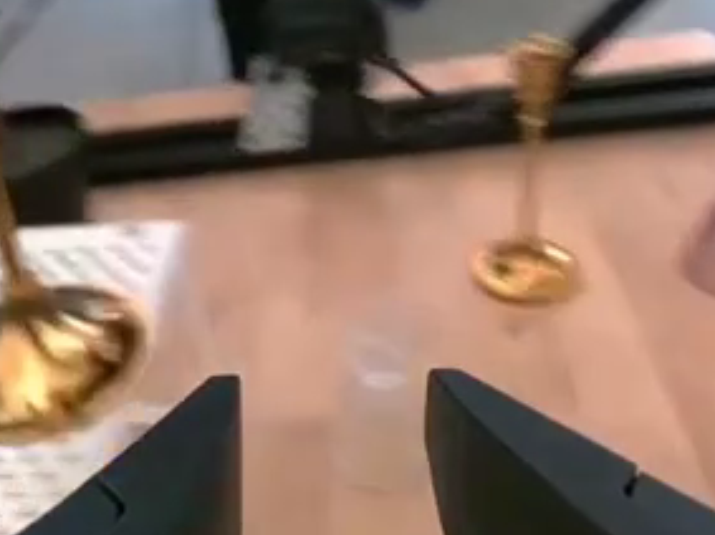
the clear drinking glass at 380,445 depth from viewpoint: 452 millimeters
